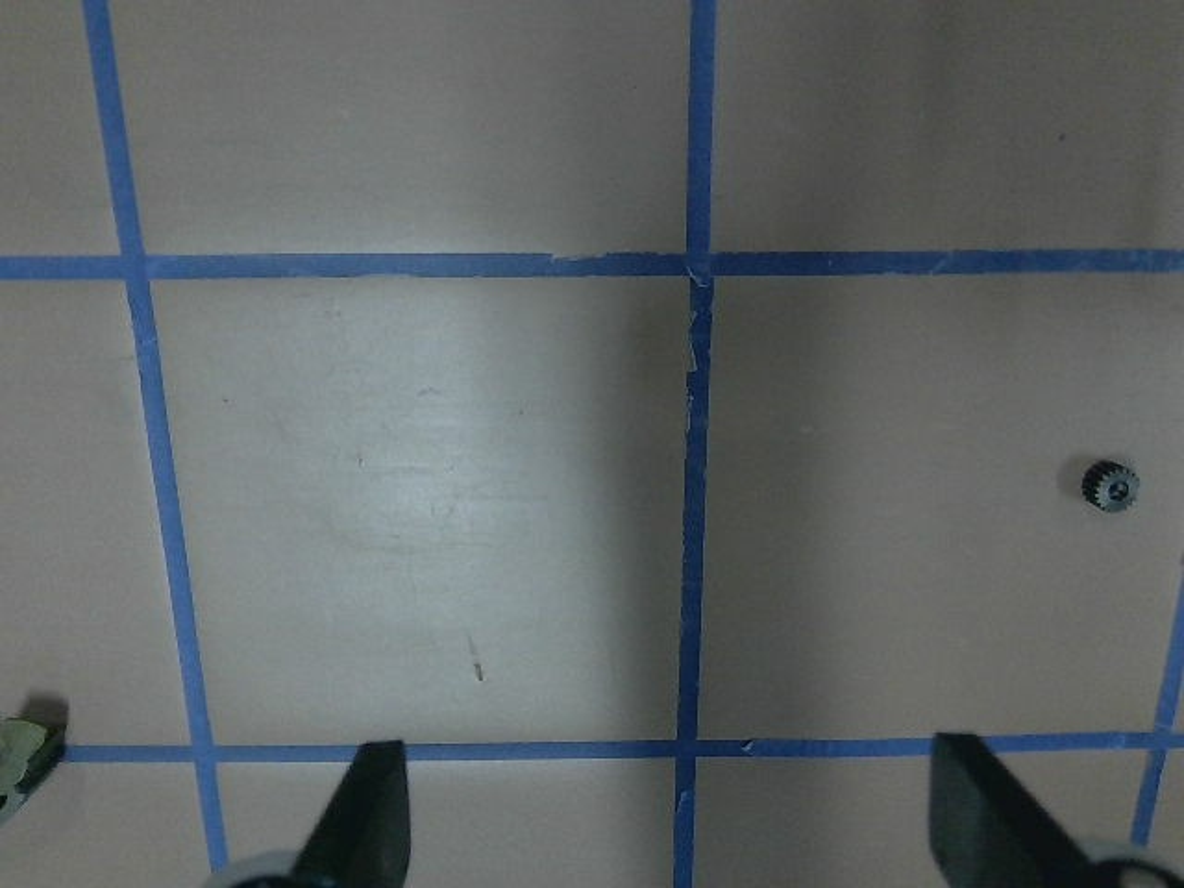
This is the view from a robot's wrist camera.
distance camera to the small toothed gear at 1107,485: 39 cm.
